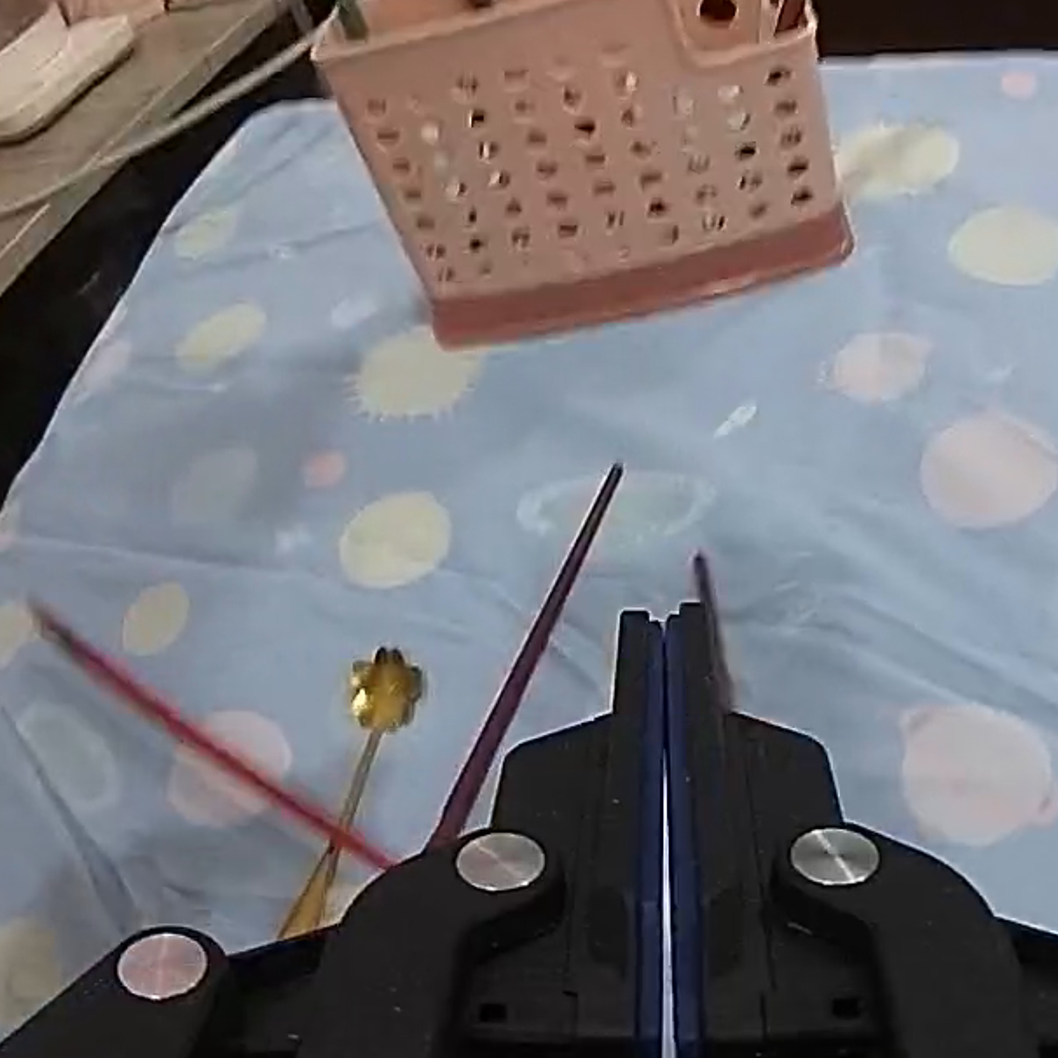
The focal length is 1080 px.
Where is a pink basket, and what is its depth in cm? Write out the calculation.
Location: (594, 147)
Opposite edges: (377, 185), (817, 71)
Apparent size = sqrt((817 - 377)^2 + (185 - 71)^2) = 455 px
Physical size ≈ 18.0 cm
Depth = focal length * physical size / apparent size = 1080 * 18.0 / 455 = 42.7 cm
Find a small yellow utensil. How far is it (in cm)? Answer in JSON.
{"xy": [381, 683], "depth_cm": 34.0}
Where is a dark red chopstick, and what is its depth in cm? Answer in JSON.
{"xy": [547, 620], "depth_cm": 35.2}
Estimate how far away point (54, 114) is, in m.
0.663
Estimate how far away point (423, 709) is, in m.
0.338
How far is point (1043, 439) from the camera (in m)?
0.359
